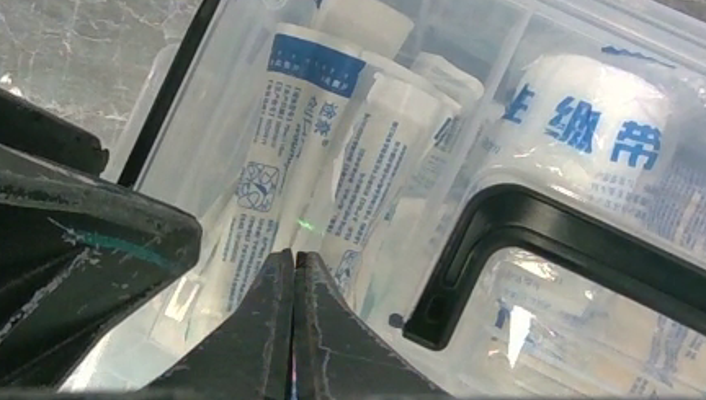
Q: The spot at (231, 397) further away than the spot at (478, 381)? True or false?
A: False.
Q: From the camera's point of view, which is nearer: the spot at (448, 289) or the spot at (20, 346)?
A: The spot at (20, 346).
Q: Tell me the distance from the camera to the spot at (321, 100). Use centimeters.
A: 16.0 cm.
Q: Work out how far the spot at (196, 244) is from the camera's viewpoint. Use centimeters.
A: 15.1 cm.
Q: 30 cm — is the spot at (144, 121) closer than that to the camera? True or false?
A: True.
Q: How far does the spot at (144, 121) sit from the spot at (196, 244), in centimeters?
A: 3.3 cm.
